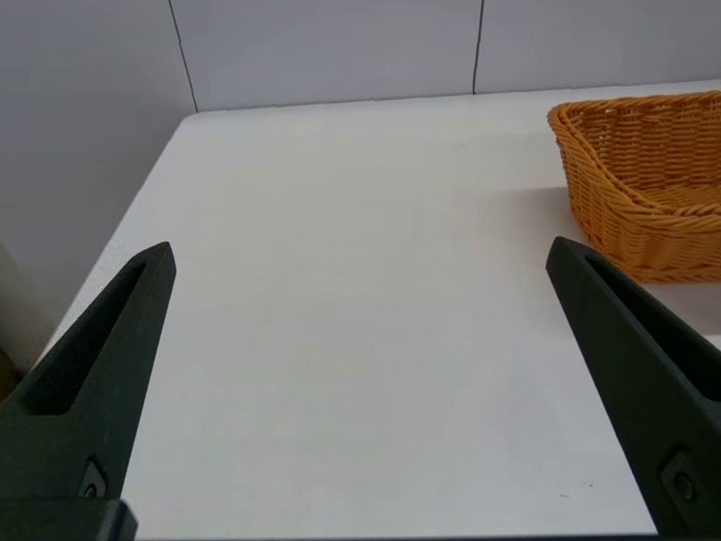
point x=375, y=444 observed depth (centimeters):
31
distance from camera to point x=419, y=18 (centimeters):
64
measured distance point x=276, y=461 to point x=18, y=63 (centimeters):
65
depth of point x=18, y=63 (centimeters):
63
